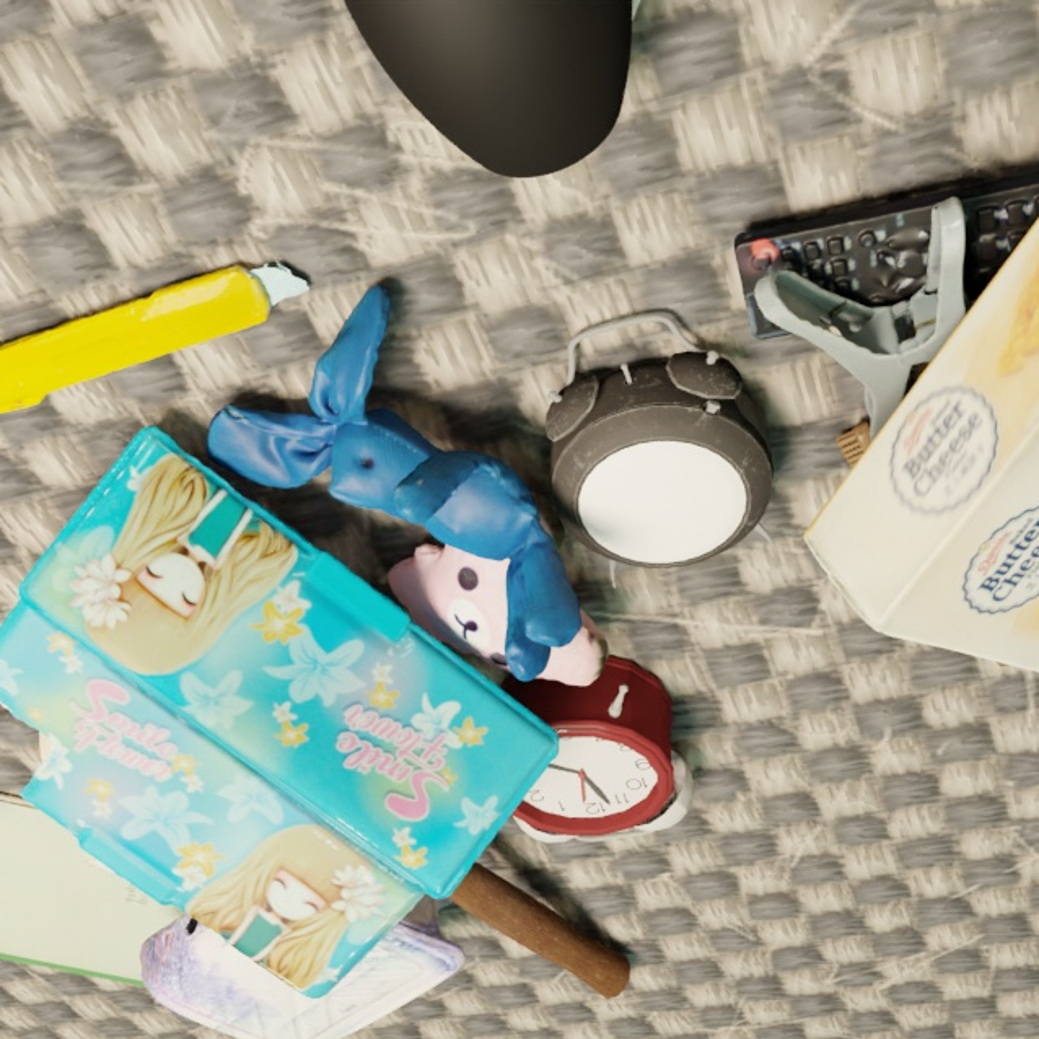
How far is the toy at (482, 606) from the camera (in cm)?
66.8
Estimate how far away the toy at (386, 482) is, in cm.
59.5
